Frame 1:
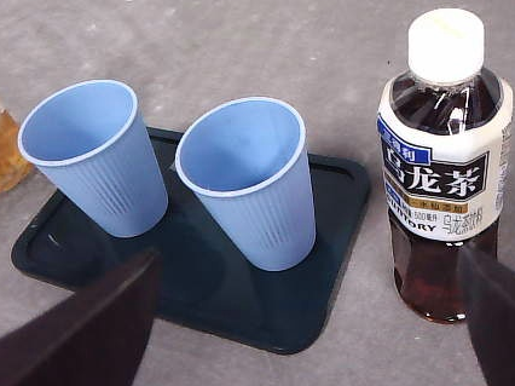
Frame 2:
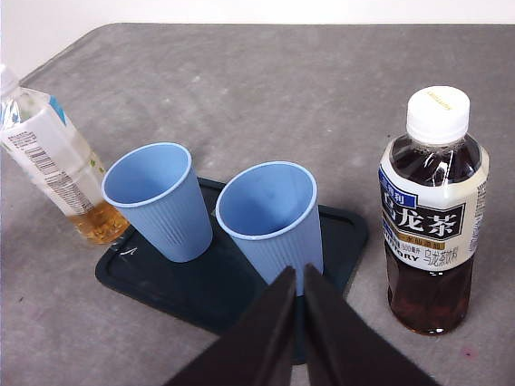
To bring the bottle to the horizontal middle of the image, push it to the left.
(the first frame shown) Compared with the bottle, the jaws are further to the left in the image.
